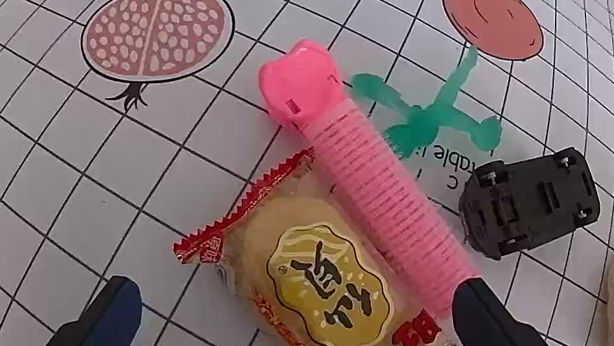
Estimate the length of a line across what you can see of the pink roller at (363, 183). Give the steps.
Actual size ≈ 2.4 cm
Opposite edges: (342, 199), (398, 160)
Size in pixels = sqrt((398 - 342)^2 + (199 - 160)^2) = 68 px
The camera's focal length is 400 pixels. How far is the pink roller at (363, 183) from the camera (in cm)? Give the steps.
Distance from the camera = focal length * actual size / size in pixels = 400 * 2.4 / 68 = 14.1 cm
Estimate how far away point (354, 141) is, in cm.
13.7
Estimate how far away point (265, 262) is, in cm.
12.0
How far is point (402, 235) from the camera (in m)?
0.131
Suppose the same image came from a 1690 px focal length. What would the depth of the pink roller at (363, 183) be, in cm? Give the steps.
Distance from the camera = focal length * actual size / size in pixels = 1690 * 2.4 / 68 = 59.6 cm
